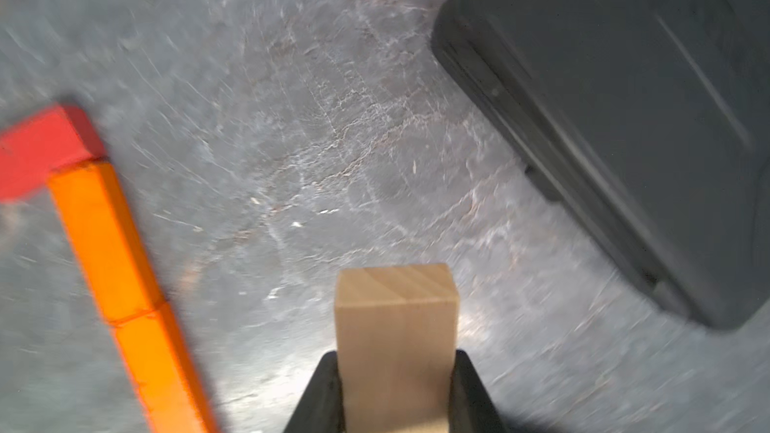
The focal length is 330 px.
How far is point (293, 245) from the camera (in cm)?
22.7
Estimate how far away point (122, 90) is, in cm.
21.4
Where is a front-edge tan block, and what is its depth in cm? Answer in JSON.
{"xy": [394, 305], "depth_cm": 7.6}
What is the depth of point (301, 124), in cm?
22.1
